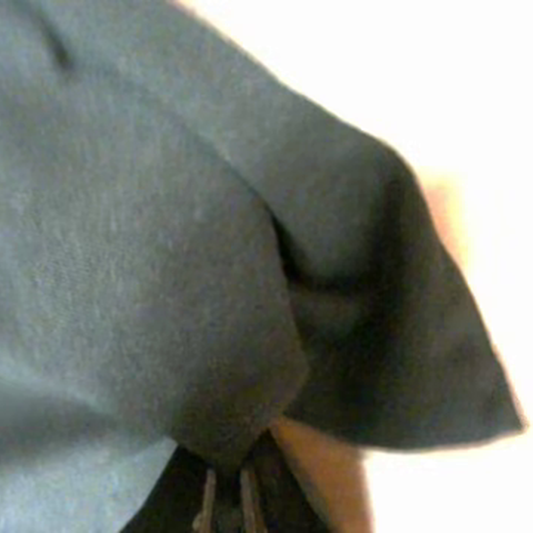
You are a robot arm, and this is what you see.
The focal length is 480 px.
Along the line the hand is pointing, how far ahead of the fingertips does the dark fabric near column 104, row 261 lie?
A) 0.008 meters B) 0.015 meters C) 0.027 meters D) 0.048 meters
D
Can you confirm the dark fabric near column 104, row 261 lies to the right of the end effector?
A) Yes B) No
B
